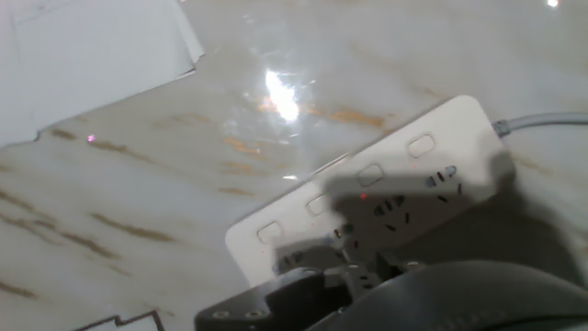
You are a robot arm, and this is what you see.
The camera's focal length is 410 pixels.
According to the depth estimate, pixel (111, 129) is 32cm from the camera.
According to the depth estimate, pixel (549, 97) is 32cm from the camera.
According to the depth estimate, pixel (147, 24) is 31cm from the camera.
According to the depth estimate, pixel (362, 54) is 32cm from the camera.
